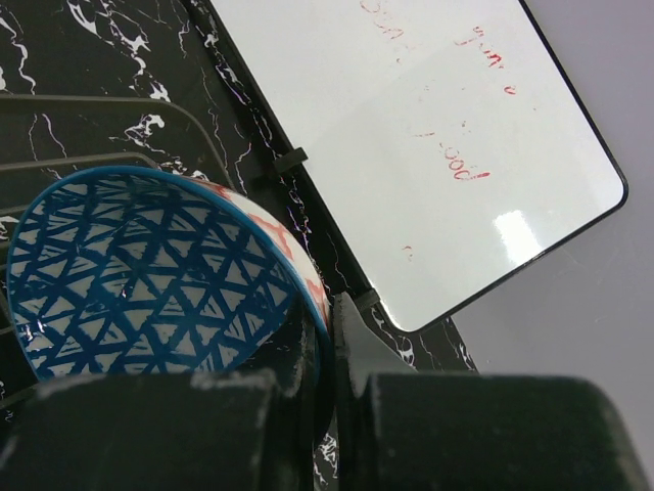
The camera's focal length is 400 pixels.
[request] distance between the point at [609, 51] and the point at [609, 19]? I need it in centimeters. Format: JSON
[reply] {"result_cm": 2.8}
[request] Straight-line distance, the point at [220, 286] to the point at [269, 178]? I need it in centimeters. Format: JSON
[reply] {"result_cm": 22.6}
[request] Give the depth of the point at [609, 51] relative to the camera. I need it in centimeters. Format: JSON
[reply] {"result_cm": 39.2}
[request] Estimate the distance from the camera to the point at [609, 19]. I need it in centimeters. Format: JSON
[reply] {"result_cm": 38.4}
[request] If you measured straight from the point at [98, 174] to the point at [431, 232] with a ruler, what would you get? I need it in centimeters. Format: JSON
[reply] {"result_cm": 31.1}
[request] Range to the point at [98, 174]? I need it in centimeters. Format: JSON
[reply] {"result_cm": 12.8}
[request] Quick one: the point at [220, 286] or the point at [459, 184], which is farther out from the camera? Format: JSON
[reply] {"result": "point at [459, 184]"}
